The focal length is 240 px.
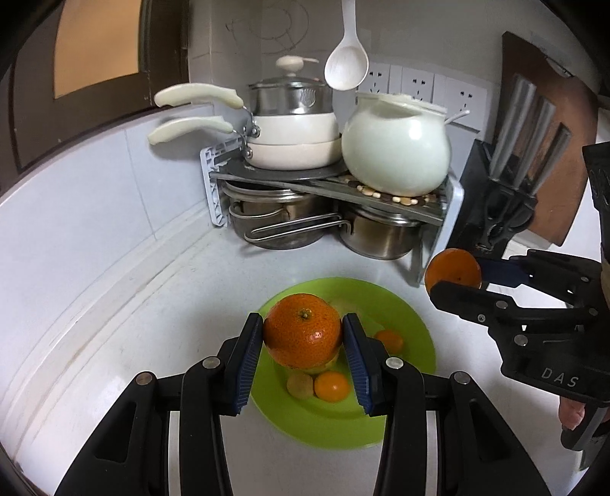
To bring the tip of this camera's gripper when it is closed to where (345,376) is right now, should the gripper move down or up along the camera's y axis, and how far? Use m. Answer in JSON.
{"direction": "down", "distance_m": 0.080}

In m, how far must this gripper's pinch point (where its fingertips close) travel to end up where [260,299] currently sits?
0.201

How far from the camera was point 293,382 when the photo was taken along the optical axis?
20.5 cm

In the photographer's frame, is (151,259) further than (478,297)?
Yes

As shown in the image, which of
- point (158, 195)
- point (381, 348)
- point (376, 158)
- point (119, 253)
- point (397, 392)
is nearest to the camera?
point (397, 392)

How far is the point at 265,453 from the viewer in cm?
16.6

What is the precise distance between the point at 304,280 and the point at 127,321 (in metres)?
0.286

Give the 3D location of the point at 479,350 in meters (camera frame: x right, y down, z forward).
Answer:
(0.247, 0.127, 0.241)

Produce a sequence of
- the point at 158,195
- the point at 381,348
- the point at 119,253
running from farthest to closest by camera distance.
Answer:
the point at 158,195 → the point at 119,253 → the point at 381,348

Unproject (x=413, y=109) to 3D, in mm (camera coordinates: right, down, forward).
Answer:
(122, -163, 197)

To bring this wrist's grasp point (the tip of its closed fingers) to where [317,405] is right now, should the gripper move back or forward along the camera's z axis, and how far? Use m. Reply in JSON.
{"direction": "forward", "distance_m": 0.074}

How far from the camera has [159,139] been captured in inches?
10.18

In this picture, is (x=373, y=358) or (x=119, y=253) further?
(x=119, y=253)

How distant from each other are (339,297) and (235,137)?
0.355 m

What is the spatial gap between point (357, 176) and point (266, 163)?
0.138m

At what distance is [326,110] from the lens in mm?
314

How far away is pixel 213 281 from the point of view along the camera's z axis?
1.132 feet

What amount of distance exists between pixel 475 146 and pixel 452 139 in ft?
0.421

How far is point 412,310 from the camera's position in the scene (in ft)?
0.911

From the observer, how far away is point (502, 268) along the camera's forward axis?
0.117 metres

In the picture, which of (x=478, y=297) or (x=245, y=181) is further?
(x=245, y=181)

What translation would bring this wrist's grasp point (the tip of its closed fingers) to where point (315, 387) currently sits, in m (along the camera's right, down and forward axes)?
(0.012, 0.086, 0.068)

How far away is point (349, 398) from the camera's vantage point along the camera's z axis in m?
0.209

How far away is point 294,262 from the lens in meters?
0.383

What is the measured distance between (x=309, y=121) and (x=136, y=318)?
0.387 meters

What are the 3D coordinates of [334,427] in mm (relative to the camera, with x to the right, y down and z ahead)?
(30, 160, 180)

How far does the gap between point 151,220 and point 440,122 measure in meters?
0.445
